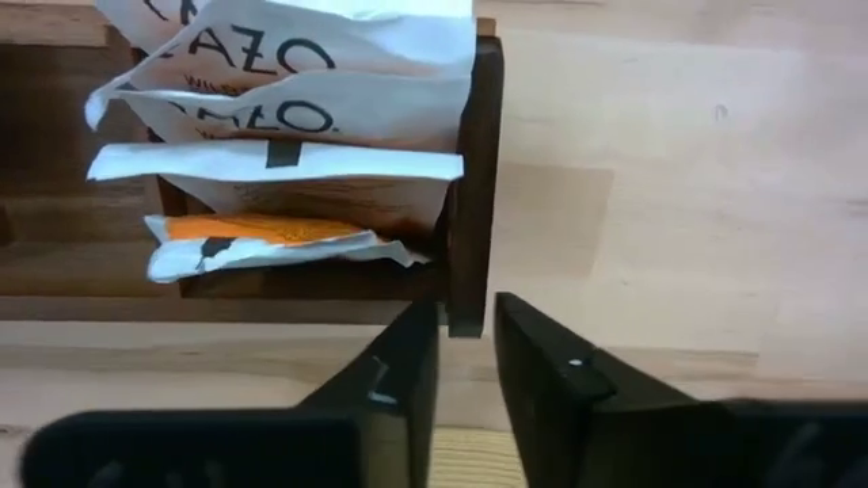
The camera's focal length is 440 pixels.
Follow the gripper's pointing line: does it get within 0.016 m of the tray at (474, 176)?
No

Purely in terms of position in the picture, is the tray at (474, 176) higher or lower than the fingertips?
The tray at (474, 176) is higher in the picture.

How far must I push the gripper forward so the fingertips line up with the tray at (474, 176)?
Something like 0.7 cm.

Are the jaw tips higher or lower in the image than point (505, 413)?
In the image, the jaw tips appear higher than point (505, 413).

